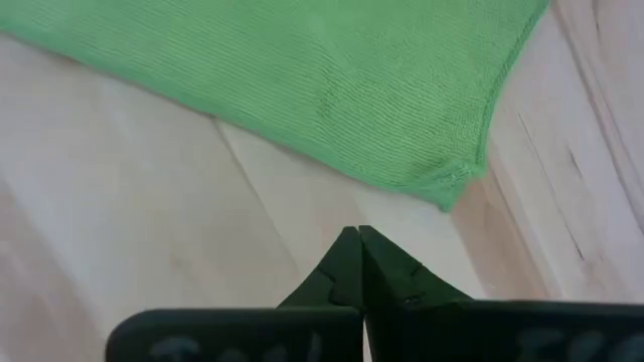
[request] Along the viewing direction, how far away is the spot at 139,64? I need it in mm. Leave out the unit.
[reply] 152
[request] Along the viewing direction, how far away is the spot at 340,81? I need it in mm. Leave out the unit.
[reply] 165
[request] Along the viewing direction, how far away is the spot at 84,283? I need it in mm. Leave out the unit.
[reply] 150
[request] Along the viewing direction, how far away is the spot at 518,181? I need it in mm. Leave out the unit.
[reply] 187
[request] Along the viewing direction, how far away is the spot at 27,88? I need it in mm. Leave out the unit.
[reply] 144
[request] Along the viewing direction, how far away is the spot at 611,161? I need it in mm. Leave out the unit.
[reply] 199
